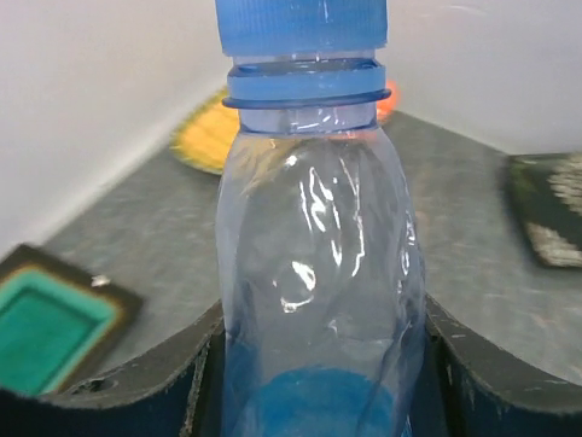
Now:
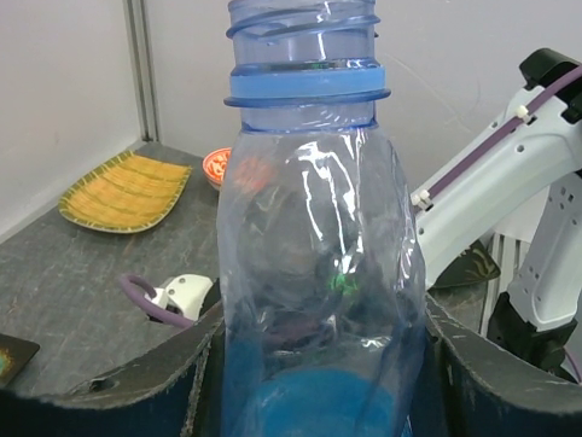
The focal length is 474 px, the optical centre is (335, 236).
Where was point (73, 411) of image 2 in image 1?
on the gripper
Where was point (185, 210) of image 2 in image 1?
hidden
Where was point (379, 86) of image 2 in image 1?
moved
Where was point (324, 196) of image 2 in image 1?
moved
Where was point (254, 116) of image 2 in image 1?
moved
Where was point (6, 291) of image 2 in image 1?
[122, 234]
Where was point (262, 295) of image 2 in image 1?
moved
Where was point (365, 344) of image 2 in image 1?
moved
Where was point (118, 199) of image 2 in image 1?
[232, 134]
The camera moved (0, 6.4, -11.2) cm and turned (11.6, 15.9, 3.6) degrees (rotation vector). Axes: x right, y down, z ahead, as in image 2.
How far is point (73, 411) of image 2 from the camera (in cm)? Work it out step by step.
Match in image 1: it moves with the camera, so can't triangulate
Estimated depth ≈ 4.3 cm
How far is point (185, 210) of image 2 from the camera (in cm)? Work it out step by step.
Match in image 1: hidden, so can't triangulate
Estimated depth ≈ 81.0 cm
